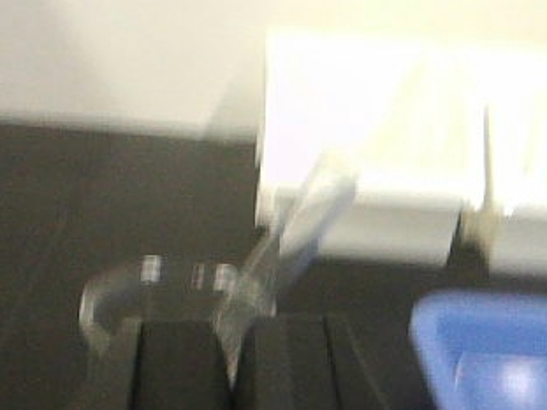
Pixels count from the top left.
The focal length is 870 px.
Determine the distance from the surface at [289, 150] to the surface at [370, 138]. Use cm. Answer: 18.9
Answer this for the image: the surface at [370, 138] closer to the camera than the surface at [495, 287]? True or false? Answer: false
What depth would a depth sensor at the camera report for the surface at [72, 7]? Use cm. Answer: 83.2
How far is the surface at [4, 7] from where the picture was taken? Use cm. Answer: 83.2
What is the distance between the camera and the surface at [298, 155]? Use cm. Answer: 60.5
